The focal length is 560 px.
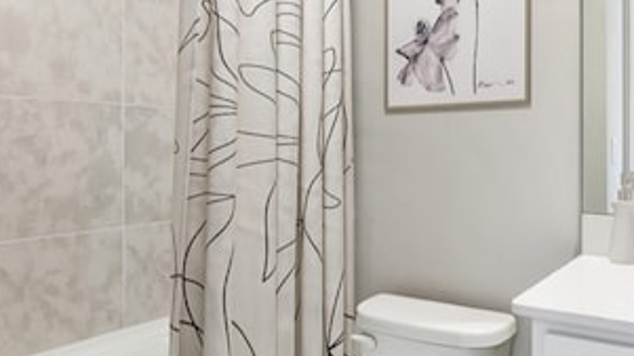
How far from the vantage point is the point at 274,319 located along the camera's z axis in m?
1.37

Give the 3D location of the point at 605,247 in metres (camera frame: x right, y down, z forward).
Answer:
(0.73, 0.18, 1.36)

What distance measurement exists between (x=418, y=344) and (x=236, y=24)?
0.89 meters

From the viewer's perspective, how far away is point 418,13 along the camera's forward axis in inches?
64.1

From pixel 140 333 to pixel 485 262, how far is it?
4.28 ft

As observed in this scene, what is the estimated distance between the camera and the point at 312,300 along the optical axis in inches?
57.6

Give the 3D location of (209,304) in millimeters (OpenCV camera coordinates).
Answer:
(-237, 288, 1282)

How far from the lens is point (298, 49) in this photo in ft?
4.76

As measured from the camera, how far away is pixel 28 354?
184cm

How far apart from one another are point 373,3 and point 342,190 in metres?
0.61

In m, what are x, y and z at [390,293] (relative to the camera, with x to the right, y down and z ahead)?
(0.23, 0.35, 1.68)

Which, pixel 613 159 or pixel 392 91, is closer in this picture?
pixel 613 159

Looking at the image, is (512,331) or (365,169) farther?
(365,169)

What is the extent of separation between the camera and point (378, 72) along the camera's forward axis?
172cm

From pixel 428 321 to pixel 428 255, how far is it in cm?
29

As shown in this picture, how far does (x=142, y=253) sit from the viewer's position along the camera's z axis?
2.16 metres

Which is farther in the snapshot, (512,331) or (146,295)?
(146,295)

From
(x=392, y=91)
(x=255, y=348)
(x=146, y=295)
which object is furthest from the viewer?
(x=146, y=295)

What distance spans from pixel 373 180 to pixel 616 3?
81 cm

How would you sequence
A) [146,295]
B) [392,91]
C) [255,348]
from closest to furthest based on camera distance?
[255,348] → [392,91] → [146,295]

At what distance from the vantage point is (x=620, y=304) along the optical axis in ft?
3.13

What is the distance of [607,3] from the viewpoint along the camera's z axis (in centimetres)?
136

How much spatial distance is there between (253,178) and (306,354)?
495mm
